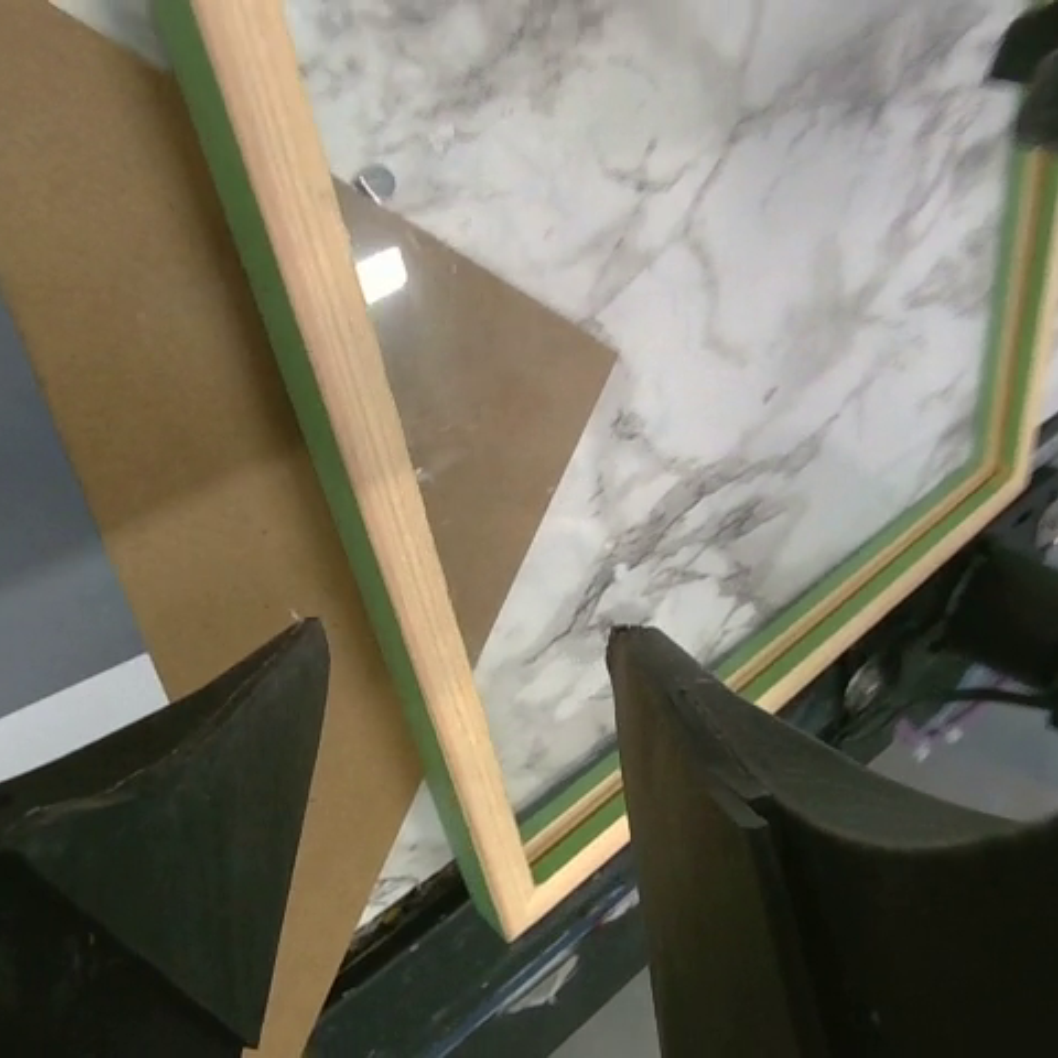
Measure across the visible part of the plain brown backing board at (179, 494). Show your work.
Actual span ~ 4.5 cm
Endpoints: (99, 524), (302, 451)
Span in the image = sqrt((302 - 99)**2 + (524 - 451)**2) = 216 px
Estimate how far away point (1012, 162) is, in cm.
34.2
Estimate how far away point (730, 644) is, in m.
0.346
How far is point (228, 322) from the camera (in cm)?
17.6
